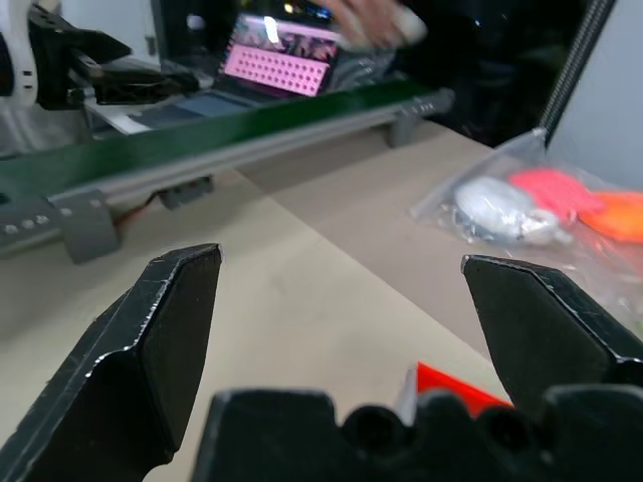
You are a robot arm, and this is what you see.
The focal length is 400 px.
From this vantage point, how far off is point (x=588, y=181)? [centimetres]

52

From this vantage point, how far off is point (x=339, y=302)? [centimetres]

34

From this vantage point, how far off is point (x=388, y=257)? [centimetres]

39

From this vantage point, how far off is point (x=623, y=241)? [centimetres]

42

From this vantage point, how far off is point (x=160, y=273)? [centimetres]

7

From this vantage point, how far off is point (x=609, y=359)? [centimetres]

6

